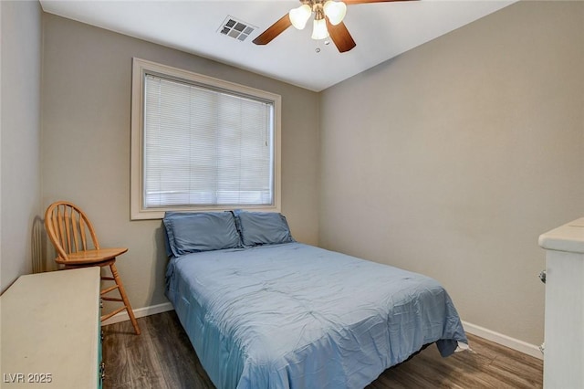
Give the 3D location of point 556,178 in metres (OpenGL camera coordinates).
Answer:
(1.89, 0.11, -1.86)

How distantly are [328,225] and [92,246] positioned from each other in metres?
2.70

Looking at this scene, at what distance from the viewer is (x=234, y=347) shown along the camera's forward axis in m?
1.13

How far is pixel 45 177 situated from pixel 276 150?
91.3 inches

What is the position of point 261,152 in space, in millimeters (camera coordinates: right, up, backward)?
(-402, 546, -3420)

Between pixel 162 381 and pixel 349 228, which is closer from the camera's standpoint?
pixel 162 381

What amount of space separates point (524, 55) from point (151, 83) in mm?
3292

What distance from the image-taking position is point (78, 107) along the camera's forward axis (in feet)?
7.48

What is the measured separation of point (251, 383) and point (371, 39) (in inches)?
113

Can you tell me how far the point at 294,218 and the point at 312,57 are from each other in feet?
6.70

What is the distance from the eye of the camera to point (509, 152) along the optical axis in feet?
6.79

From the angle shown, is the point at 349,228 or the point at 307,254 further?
the point at 349,228

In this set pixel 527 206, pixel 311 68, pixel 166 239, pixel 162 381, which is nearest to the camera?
pixel 162 381

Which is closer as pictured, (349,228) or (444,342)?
(444,342)

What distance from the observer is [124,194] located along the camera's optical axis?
247 cm

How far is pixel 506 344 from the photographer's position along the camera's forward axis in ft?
6.80

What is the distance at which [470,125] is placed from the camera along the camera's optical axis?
2.28 metres

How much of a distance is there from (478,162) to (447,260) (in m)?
0.93

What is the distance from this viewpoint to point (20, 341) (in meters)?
0.85

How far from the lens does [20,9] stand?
152 cm

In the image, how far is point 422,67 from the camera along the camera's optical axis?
262 cm

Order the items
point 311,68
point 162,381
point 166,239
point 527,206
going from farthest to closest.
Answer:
1. point 311,68
2. point 166,239
3. point 527,206
4. point 162,381

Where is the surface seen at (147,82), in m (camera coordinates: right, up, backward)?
(-1.46, 1.13, -2.63)
